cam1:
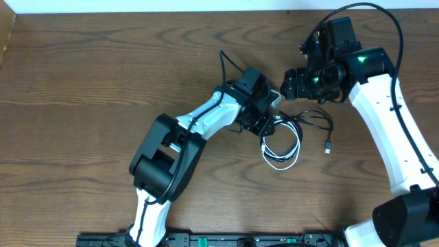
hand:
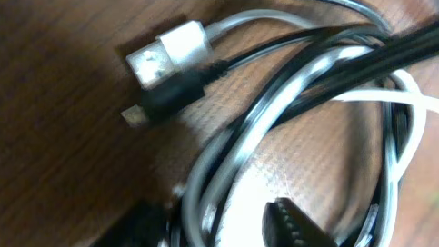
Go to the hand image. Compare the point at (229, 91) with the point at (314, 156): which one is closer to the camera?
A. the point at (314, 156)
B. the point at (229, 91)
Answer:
B
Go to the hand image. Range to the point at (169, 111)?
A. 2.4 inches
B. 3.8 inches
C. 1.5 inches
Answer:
B
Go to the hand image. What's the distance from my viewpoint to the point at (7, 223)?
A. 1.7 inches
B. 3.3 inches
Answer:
B
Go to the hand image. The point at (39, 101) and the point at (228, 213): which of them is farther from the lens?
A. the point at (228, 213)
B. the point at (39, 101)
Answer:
A
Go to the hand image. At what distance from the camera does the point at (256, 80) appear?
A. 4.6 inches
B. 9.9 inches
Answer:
A
